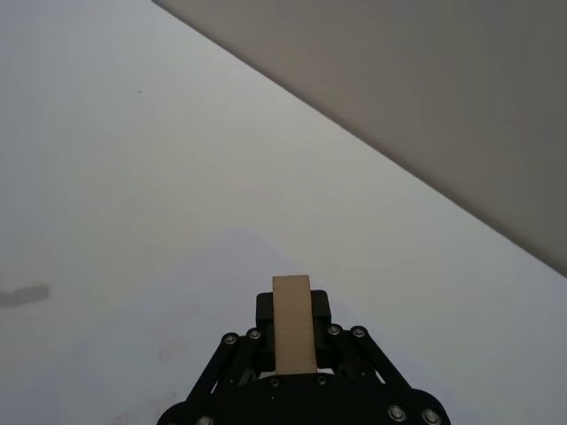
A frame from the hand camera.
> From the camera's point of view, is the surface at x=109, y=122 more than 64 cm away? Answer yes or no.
no
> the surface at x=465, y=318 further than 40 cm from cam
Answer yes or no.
no
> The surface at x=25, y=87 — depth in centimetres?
approx. 34.7 cm
